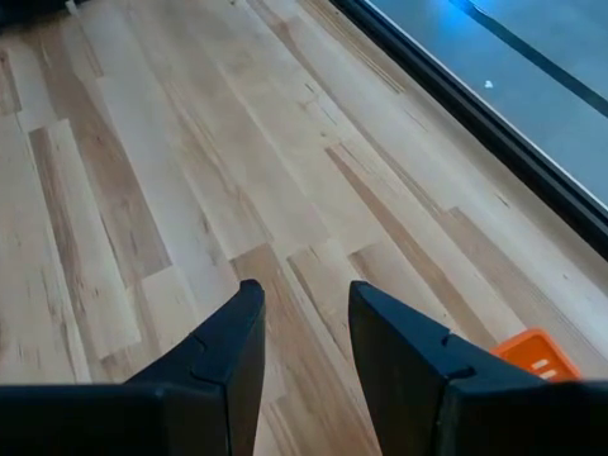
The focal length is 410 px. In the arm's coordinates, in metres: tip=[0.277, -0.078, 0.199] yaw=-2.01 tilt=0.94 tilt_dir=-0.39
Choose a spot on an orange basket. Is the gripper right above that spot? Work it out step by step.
Orange basket: pixel (528, 350)
Where the gripper would land: (310, 419)
Error right in the image ≈ 0.138 m
Error up in the image ≈ 0.032 m
Image right, in the arm's axes = (cos(yaw), sin(yaw)) = (cos(-2.01), sin(-2.01)) = (-0.425, -0.905)
Image up, in the arm's axes = (-sin(yaw), cos(yaw)) = (0.905, -0.425)
Move = error right · image right + error up · image up = 0.138 · (-0.425, -0.905) + 0.032 · (0.905, -0.425) = (-0.030, -0.138) m
New position = tip + move = (0.277, -0.078) + (-0.030, -0.138) = (0.247, -0.216) m
Length of the move = √((-0.030)² + (-0.138)²) = 0.141 m
Lined up (within 0.02 m)? 0.141 ≥ 0.02, so no
